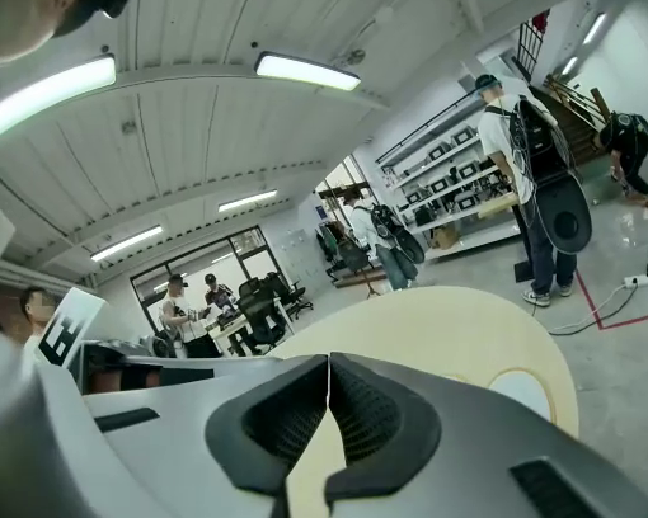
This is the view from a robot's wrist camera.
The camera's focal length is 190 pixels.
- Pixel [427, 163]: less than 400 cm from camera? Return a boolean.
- true
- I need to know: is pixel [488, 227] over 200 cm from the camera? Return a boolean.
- true
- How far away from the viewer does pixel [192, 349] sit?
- 216 cm
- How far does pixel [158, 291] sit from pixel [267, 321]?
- 342 cm
